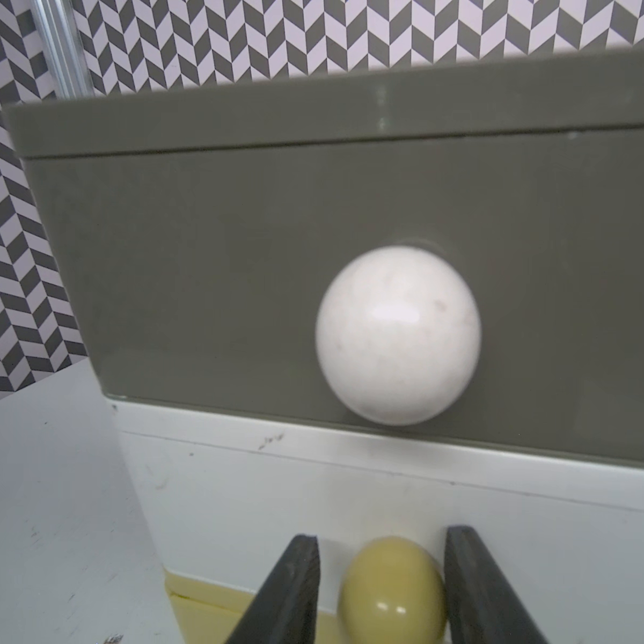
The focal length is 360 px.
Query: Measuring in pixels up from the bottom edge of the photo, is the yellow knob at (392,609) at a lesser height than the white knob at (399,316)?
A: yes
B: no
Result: A
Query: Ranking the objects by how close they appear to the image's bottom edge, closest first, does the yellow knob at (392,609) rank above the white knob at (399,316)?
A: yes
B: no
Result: A
